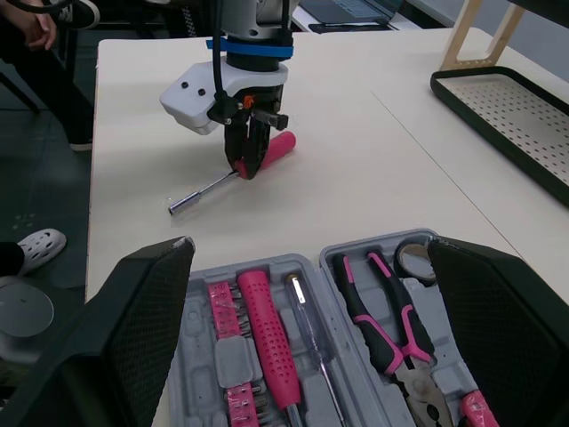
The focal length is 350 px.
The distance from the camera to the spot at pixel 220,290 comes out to 264 mm.
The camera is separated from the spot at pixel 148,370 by 68 mm.
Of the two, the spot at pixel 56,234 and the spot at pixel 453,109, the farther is the spot at pixel 56,234.
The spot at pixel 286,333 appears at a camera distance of 252 mm.
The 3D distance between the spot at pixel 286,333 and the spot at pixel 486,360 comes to 192 mm.
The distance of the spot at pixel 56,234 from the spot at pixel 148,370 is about 1181 mm.
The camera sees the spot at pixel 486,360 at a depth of 73 mm.
